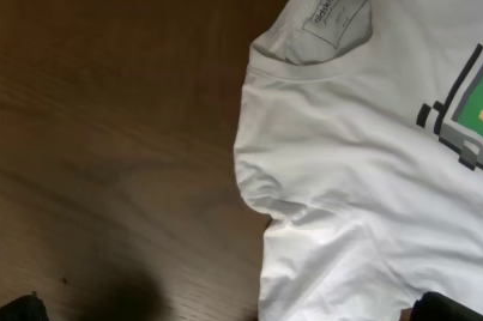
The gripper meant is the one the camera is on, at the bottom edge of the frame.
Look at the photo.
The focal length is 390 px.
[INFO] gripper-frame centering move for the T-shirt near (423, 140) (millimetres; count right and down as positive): (178, 55)
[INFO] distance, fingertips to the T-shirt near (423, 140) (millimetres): 323
